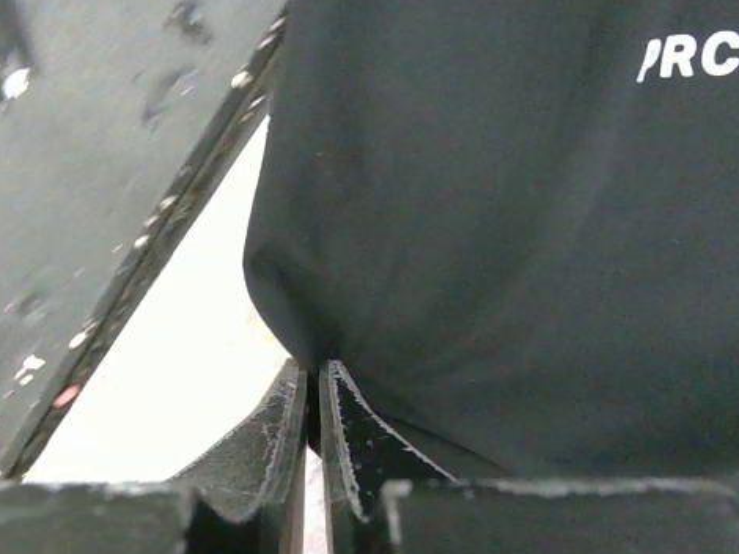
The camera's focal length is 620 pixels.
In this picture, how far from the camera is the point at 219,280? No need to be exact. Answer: around 145 mm
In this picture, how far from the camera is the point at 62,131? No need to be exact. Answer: around 132 mm
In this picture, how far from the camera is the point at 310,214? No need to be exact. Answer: around 137 mm
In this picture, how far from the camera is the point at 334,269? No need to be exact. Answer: around 141 mm
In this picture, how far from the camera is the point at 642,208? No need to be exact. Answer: around 135 mm
